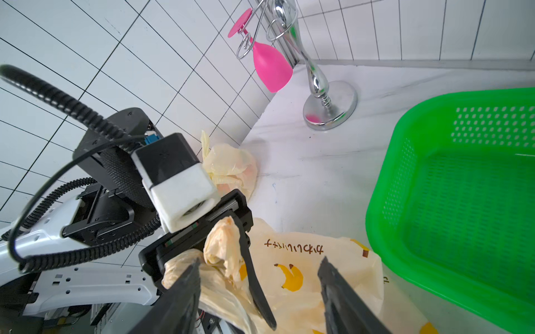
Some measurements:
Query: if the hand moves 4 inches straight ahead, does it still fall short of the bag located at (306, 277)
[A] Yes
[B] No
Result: [B]
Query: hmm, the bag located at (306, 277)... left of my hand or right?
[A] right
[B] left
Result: [A]
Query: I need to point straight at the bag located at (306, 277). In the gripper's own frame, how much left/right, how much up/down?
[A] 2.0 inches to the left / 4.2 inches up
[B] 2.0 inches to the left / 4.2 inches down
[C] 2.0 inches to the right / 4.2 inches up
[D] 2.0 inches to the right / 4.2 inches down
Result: [D]
